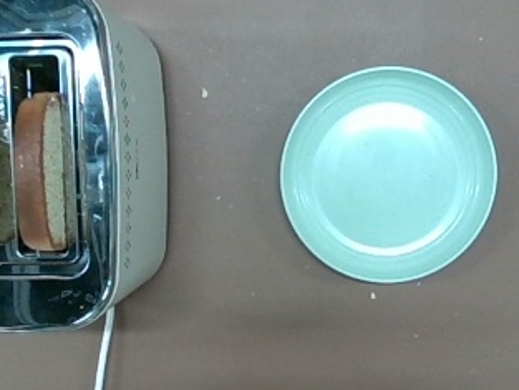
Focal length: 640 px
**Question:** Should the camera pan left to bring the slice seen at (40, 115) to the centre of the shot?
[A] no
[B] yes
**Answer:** B

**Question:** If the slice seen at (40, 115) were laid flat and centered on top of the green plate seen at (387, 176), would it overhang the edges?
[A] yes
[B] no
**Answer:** B

